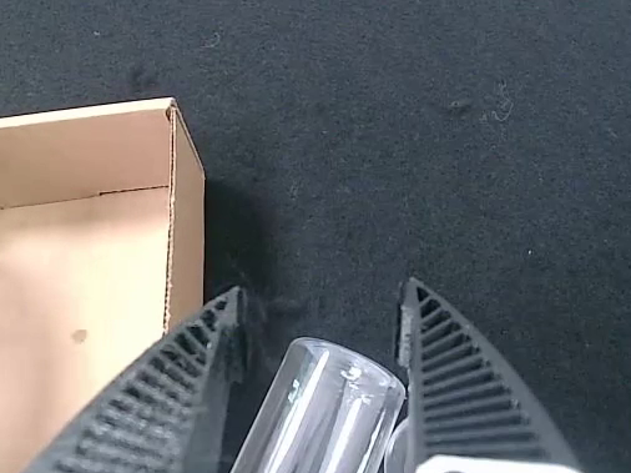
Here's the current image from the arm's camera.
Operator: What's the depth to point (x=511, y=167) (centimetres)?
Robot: 24.7 cm
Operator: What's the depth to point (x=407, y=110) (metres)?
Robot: 0.269 m
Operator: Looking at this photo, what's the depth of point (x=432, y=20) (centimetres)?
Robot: 29.5 cm
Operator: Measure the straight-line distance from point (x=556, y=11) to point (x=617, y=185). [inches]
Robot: 4.1 in
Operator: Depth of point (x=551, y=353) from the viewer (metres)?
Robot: 0.207 m
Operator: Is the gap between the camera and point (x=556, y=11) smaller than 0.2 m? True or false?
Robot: False
